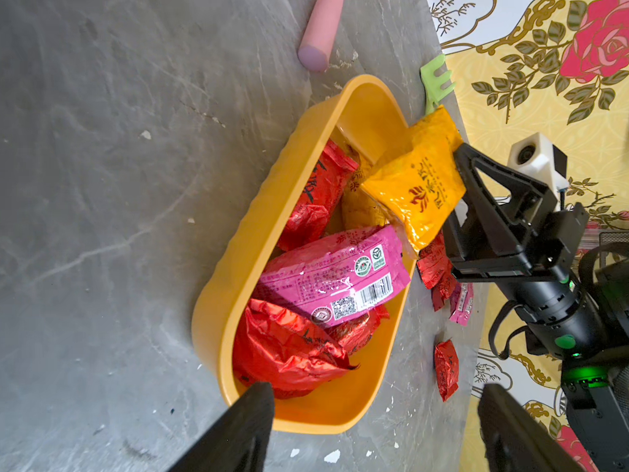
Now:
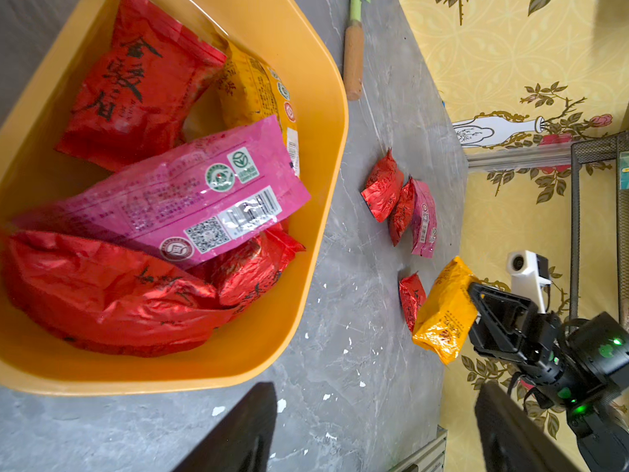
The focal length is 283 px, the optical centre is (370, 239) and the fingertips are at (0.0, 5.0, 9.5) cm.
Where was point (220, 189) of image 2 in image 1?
[360, 274]
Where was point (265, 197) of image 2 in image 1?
[385, 281]
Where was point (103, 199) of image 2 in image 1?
[288, 276]
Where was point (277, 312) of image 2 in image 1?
[364, 372]
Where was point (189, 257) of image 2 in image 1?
[326, 322]
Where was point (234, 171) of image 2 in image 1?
[372, 261]
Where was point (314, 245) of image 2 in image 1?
[397, 315]
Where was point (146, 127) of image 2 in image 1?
[308, 220]
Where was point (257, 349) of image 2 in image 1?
[347, 405]
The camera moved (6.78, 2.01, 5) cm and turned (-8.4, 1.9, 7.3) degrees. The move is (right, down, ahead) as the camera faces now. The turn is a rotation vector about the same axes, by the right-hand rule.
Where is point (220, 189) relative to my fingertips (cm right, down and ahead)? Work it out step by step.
Same point in image 1: (360, 274)
Lens distortion: small
Without the rotation = (360, 274) rotated by (8.4, -1.9, -7.3) degrees = (353, 234)
Disparity in x = 353 - 220 = 133 px
Pixels from centre = 353 - 370 = -17 px
Depth = (focal length * move right - pixels from centre * move ahead) / disparity = (283 * 6.78 - (-17) * 5) / 133 = (1918.74 - (-85)) / 133 = 2003.74 / 133 = 15.1 cm
Right of the camera ~ -8.1 cm
Down from the camera ~ -2.5 cm
Offset = (right, down, depth) - fingertips = (-8.1, -2.5, 15.1) - (0.0, 5.0, 9.5) = (-8.1, -7.5, 5.6) cm
Is that point where the fingertips would close? no
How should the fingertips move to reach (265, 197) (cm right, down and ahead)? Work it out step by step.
Same point in image 1: (385, 281)
Lens distortion: small
Without the rotation = (385, 281) rotated by (8.4, -1.9, -7.3) degrees = (378, 238)
Disparity in x = 378 - 265 = 113 px
Pixels from centre = 378 - 370 = 8 px
Depth = (focal length * move right - pixels from centre * move ahead) / disparity = (283 * 6.78 - 8 * 5) / 113 = (1918.74 - 40) / 113 = 1878.74 / 113 = 16.6 cm
Right of the camera ~ -6.1 cm
Down from the camera ~ -2.3 cm
Offset = (right, down, depth) - fingertips = (-6.1, -2.3, 16.6) - (0.0, 5.0, 9.5) = (-6.1, -7.3, 7.1) cm
Is that point where the fingertips would close? no
